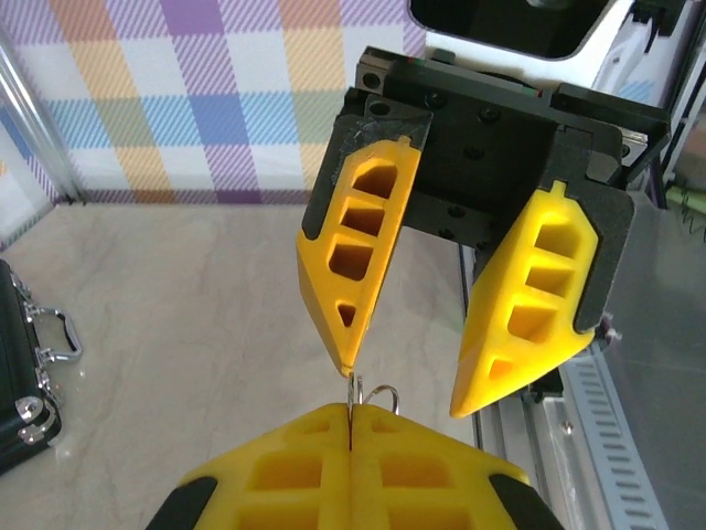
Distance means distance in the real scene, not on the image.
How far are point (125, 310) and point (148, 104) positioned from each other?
379mm

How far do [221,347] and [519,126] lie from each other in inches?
17.40

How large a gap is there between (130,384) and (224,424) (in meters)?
0.127

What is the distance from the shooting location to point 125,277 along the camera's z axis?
2.010 ft

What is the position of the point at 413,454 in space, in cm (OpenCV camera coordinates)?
(1.1, 3.1, 7.1)

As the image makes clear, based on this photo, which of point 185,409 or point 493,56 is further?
point 185,409

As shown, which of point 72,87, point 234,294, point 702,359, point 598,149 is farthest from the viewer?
point 72,87

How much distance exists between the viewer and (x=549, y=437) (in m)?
0.389

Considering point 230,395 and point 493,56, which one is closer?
point 493,56

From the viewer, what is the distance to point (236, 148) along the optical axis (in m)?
0.763

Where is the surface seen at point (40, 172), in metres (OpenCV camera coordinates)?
(-0.568, -0.174, 0.794)

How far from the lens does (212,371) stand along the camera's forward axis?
1.554ft

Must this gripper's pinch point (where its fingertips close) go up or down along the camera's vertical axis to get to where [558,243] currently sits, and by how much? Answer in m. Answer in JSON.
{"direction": "up", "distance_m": 0.041}

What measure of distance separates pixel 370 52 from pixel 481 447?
35.9 cm

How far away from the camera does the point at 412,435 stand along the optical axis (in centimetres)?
7.6

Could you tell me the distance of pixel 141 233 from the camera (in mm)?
698

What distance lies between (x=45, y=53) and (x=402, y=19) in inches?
22.63

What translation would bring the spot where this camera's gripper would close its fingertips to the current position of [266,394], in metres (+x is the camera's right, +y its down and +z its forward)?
(-0.084, 0.097, 0.354)

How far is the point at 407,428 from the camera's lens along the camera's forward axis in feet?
0.258

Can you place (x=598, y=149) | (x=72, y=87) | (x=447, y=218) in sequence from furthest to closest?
(x=72, y=87) > (x=447, y=218) > (x=598, y=149)

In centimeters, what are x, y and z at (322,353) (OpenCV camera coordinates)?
(-2.7, 9.7, 48.2)

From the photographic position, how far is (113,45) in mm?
677

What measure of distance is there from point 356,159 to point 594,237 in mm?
66

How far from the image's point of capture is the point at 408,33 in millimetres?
611

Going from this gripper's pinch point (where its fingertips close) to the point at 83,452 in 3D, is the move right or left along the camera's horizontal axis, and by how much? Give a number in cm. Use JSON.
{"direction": "left", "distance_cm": 25.3}

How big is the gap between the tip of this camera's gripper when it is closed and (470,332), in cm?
5.1

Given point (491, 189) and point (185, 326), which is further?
point (185, 326)
